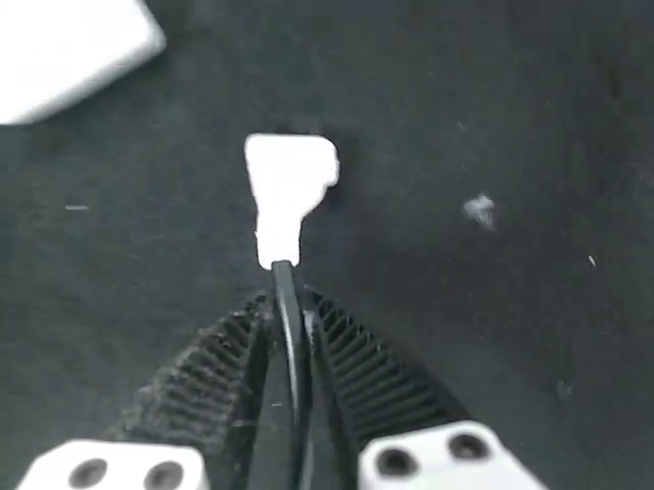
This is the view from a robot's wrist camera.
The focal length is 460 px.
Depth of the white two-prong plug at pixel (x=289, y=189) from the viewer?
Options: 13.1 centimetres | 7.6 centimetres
13.1 centimetres

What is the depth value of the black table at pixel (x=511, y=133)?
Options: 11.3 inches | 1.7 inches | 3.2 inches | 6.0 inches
6.0 inches

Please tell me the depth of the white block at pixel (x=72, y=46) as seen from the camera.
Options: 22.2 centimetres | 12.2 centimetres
12.2 centimetres

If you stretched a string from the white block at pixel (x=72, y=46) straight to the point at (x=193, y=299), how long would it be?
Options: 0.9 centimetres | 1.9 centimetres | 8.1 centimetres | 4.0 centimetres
8.1 centimetres

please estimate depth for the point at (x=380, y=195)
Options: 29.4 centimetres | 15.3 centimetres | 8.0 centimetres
15.3 centimetres

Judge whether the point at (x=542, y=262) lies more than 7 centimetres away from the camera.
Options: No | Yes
Yes

